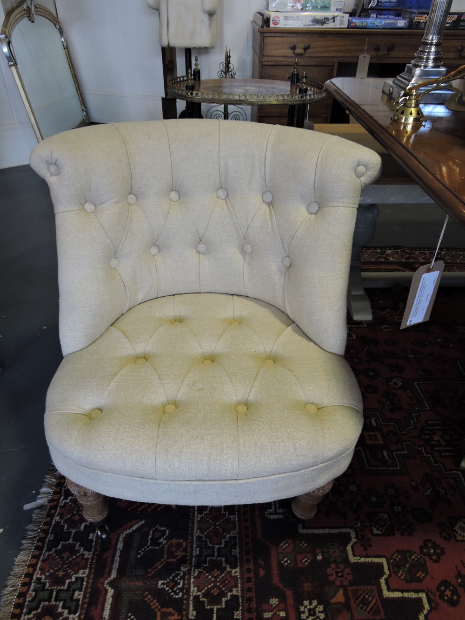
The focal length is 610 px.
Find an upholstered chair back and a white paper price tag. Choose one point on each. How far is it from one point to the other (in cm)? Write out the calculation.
Upholstered chair back: at (204, 219), depth ~ 122.1 cm
White paper price tag: at (422, 294), depth ~ 107.5 cm
Difference in the image plane ~ 41.8 cm
Depth difference = 122.1 - 107.5 = 14.6 cm
Total distance = sqrt(difference in the image plane**2 + depth difference**2) = sqrt(41.8**2 + 14.6**2) = 44.3 cm
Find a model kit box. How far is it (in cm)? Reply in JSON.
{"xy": [305, 20], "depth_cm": 245.5}
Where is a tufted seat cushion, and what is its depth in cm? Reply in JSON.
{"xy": [204, 405], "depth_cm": 102.8}
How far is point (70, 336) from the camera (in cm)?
114.0
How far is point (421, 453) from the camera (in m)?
1.35
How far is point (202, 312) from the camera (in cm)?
123.7
